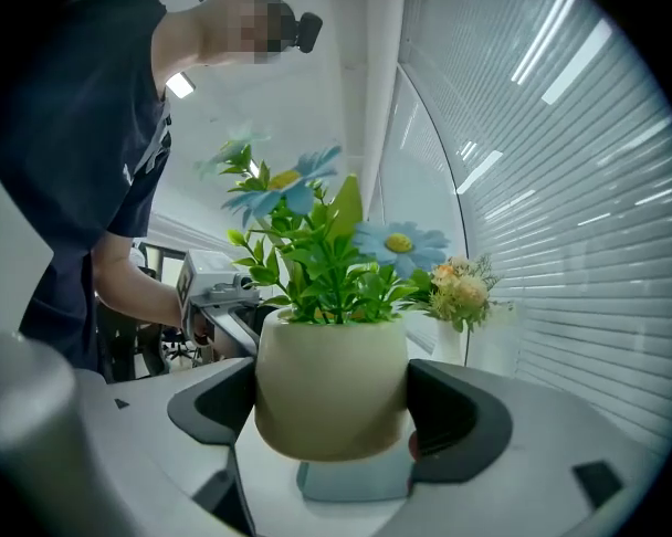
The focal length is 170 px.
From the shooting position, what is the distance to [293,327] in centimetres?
7.9

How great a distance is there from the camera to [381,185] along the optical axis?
1.57 m

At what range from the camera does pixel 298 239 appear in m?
0.09

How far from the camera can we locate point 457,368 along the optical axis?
0.231ft

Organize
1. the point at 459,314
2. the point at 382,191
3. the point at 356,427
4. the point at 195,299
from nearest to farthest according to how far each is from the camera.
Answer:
1. the point at 356,427
2. the point at 195,299
3. the point at 459,314
4. the point at 382,191

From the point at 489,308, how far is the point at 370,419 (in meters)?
0.29

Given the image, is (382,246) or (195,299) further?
(195,299)

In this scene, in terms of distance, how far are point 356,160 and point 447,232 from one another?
275.8 cm

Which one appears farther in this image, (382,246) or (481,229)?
(481,229)

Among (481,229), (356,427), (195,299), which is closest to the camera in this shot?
(356,427)

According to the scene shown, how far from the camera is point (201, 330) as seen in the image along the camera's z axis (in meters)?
0.15

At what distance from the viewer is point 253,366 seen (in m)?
0.09

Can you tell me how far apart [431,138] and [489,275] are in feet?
2.03

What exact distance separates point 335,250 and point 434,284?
0.887 feet

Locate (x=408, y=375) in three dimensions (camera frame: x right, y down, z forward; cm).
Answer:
(4.5, 6.5, 8.7)

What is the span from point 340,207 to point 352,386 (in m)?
0.09

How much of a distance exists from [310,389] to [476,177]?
1.870 ft

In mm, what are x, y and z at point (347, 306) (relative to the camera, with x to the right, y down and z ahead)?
(7, 22, 93)

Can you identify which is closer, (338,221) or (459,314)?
(338,221)

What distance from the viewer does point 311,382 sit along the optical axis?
0.230 ft

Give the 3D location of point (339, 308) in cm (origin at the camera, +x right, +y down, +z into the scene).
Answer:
(0.2, 2.3, 9.3)

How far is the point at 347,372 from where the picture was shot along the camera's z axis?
0.233 ft

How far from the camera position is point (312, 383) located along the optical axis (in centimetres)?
7.0
